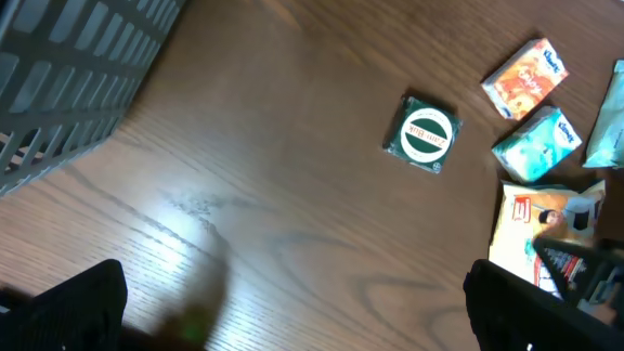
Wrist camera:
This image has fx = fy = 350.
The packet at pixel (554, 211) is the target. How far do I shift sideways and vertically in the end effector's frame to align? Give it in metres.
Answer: The alignment correction needed for the packet at pixel (554, 211) in the end effector's frame is 0.300m right and 0.160m down.
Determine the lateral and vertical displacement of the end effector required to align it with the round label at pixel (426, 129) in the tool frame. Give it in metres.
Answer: In the end effector's frame, pointing the fingers straight at the round label at pixel (426, 129) calls for a shift of 0.137m right and 0.062m down.
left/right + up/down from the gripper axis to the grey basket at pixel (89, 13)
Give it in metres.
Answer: The in-plane displacement from the gripper axis to the grey basket at pixel (89, 13) amounts to 0.102m left and 0.060m up.
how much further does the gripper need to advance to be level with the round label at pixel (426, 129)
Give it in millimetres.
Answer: The forward offset of the round label at pixel (426, 129) from the gripper's fingertips along the tool axis is 268mm.
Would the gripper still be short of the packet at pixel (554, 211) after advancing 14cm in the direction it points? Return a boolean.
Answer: true
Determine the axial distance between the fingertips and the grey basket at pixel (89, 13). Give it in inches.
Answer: Along the tool axis, the grey basket at pixel (89, 13) sits beyond the tool tip by 4.6in.
